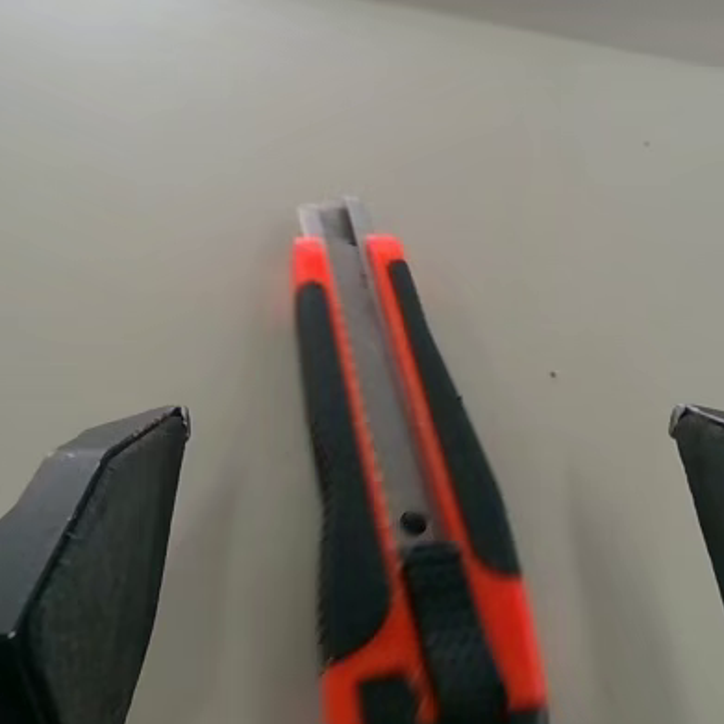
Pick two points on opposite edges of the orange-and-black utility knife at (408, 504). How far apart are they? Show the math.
True size ≈ 3.3 cm
Edges: (324, 510), (500, 498)
Apparent size = √((500 - 324)² + (510 - 498)²) = 176 px
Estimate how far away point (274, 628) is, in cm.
12.5
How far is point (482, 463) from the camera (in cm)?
14.1
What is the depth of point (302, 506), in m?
0.142
